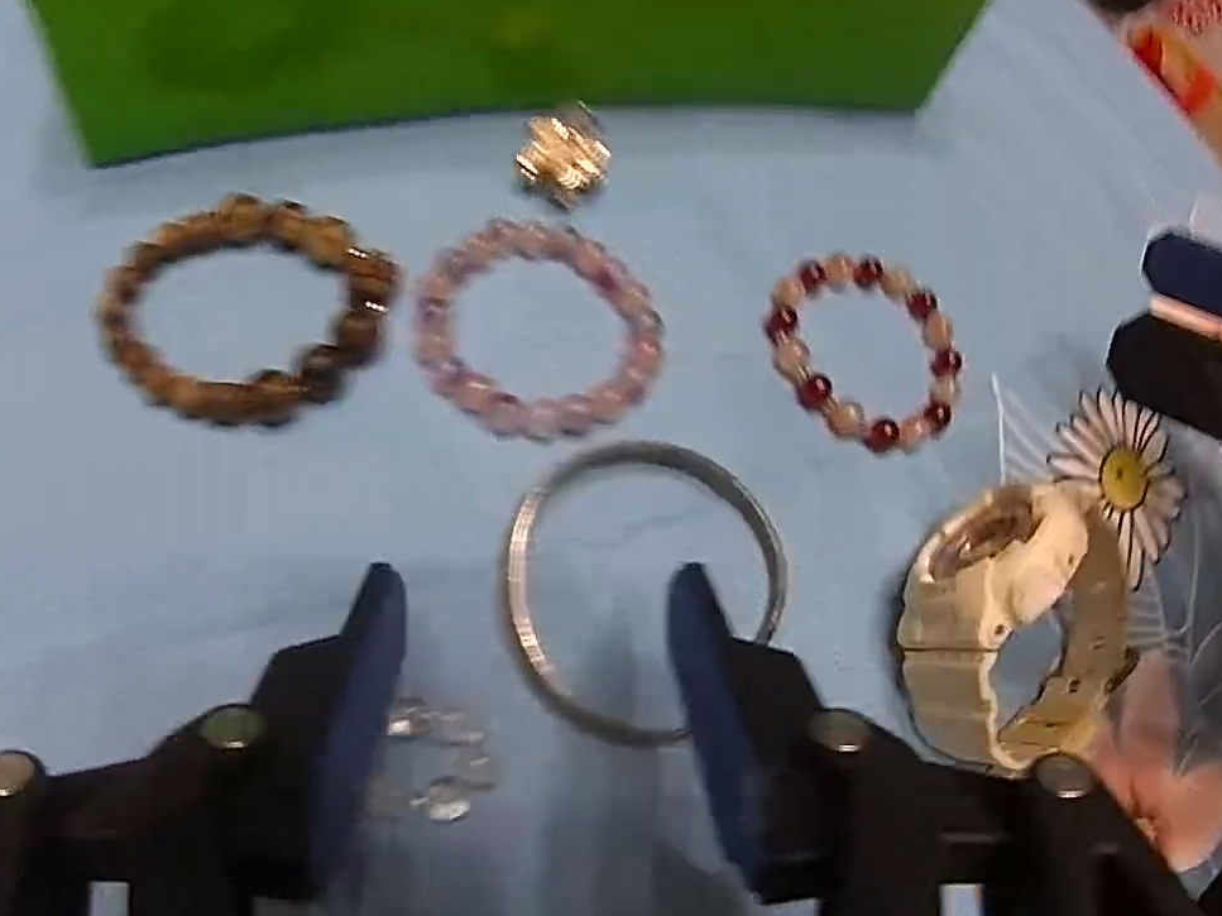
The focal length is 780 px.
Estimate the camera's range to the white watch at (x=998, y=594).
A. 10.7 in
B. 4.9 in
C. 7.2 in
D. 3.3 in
B. 4.9 in
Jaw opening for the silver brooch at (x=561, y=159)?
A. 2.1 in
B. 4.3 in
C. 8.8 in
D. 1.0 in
D. 1.0 in
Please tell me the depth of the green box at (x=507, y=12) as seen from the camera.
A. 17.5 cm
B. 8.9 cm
A. 17.5 cm
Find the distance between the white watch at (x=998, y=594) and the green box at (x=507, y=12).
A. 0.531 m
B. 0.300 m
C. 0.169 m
C. 0.169 m
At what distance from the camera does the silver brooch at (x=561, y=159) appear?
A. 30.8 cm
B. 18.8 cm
B. 18.8 cm
